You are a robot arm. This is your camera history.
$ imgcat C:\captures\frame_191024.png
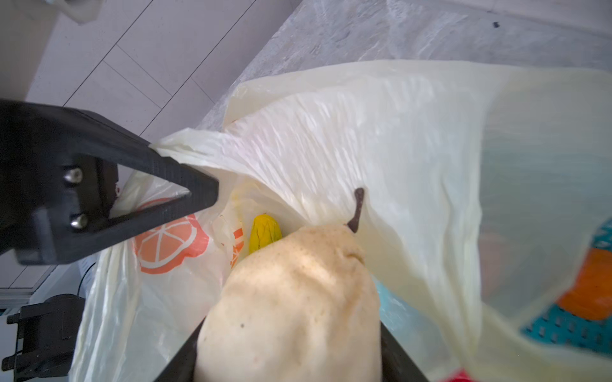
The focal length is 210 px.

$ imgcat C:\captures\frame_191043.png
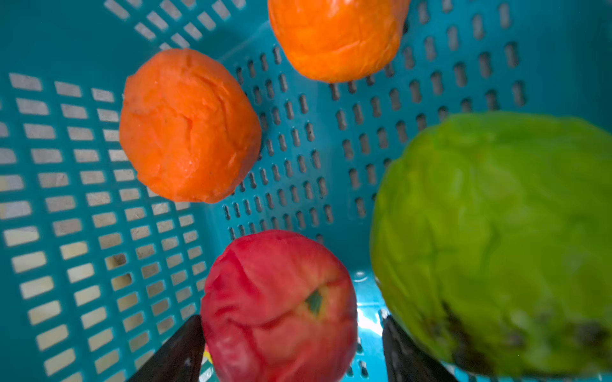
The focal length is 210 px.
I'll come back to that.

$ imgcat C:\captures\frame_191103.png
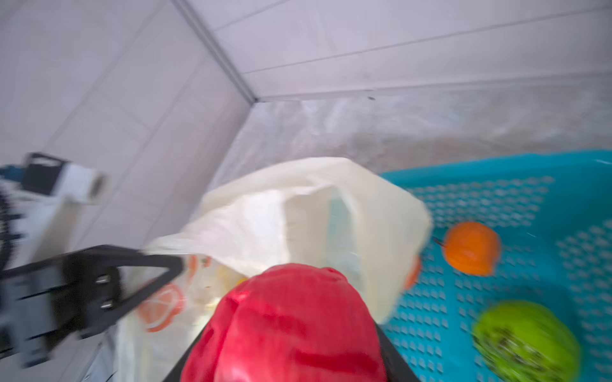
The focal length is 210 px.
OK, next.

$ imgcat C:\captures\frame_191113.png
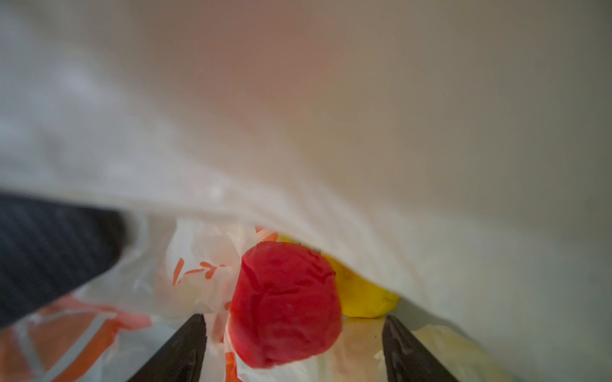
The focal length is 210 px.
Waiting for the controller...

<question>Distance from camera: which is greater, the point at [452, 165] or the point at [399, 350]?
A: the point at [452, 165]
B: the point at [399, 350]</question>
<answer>A: the point at [452, 165]</answer>
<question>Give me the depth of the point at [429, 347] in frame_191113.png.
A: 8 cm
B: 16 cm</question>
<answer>B: 16 cm</answer>
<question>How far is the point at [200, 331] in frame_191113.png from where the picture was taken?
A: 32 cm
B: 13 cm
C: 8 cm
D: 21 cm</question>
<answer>C: 8 cm</answer>
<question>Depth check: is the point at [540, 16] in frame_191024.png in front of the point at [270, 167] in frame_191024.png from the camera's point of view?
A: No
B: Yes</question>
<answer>A: No</answer>
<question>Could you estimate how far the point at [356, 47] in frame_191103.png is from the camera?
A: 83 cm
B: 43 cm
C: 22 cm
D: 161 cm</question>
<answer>B: 43 cm</answer>
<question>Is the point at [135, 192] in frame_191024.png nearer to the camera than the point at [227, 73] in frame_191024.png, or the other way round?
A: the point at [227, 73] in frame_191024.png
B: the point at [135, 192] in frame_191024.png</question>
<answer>B: the point at [135, 192] in frame_191024.png</answer>
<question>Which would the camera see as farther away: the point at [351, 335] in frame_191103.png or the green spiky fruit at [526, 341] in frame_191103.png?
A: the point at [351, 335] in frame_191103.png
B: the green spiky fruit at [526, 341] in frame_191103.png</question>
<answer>B: the green spiky fruit at [526, 341] in frame_191103.png</answer>
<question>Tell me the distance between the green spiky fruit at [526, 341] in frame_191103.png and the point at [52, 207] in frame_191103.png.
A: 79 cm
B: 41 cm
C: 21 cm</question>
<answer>B: 41 cm</answer>
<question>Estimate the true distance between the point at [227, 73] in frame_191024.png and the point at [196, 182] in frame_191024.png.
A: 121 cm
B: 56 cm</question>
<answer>B: 56 cm</answer>
